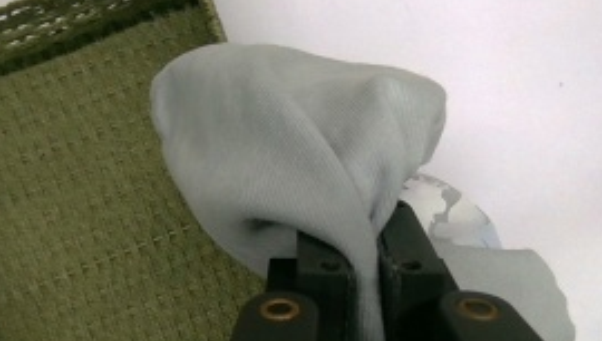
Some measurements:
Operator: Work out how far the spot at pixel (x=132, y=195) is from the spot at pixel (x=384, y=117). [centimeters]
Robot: 32.9
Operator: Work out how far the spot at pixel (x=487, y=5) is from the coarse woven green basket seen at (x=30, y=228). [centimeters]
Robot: 43.3
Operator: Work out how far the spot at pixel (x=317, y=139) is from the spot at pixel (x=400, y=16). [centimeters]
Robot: 37.0
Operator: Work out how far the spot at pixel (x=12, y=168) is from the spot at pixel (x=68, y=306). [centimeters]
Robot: 12.0
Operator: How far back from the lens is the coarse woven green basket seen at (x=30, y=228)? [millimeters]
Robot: 381
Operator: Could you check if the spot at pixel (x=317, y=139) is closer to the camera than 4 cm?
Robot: No
